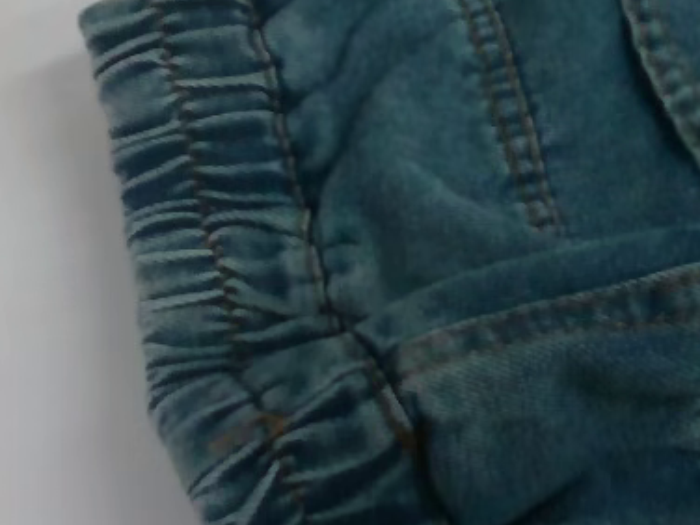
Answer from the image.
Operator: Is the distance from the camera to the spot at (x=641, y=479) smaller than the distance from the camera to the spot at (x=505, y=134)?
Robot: Yes
